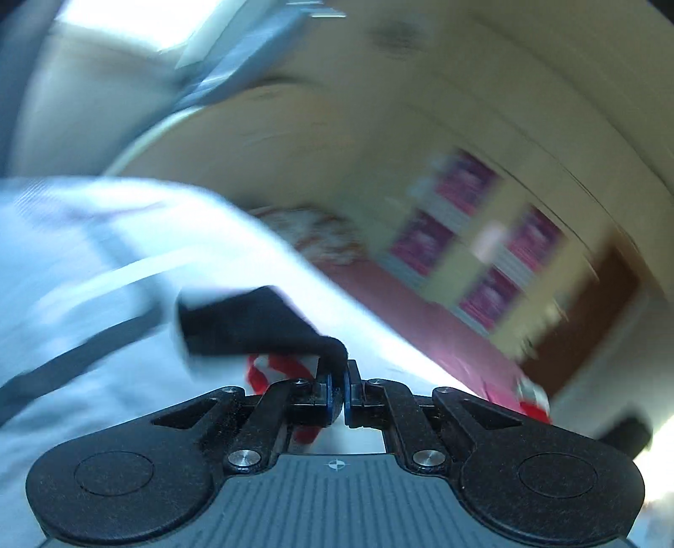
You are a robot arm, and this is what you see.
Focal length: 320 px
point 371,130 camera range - 2.25 meters
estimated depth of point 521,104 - 2.06 meters
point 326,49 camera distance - 1.10 meters
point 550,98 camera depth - 1.95 meters
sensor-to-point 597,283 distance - 2.55 meters
